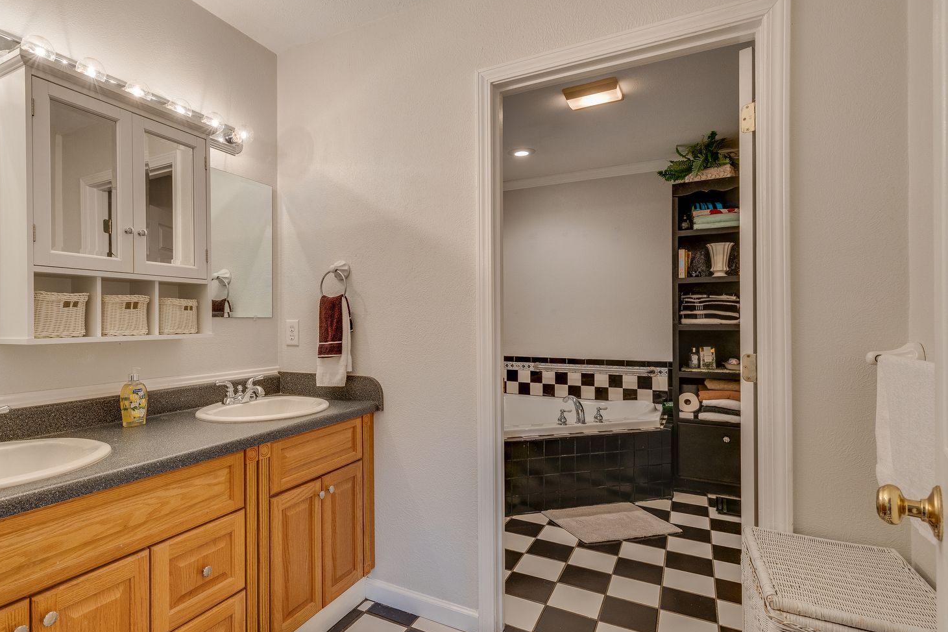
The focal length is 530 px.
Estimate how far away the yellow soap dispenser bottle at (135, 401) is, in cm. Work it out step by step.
Endpoints: (134, 368), (134, 427)
Real size ≈ 19.4 cm
Size in the image = 427 − 368 = 59 px
Depth = focal length × real size ÷ size in the image = 530 × 19.4 ÷ 59 = 174.3 cm
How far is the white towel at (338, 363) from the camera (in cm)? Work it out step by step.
Endpoints: (336, 296), (333, 386)
Real size ≈ 37.7 cm
Size in the image = √((336 − 333)² + (386 − 296)²) = 90 px
Depth = focal length × real size ÷ size in the image = 530 × 37.7 ÷ 90 = 222.0 cm
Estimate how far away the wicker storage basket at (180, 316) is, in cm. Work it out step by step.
Endpoints: (159, 316), (197, 316)
Real size ≈ 14.1 cm
Size in the image = 197 − 159 = 38 px
Depth = focal length × real size ÷ size in the image = 530 × 14.1 ÷ 38 = 196.7 cm
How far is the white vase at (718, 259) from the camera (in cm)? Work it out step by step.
Endpoints: (720, 242), (720, 276)
Real size ≈ 22.6 cm
Size in the image = 276 − 242 = 34 px
Depth = focal length × real size ÷ size in the image = 530 × 22.6 ÷ 34 = 352.3 cm
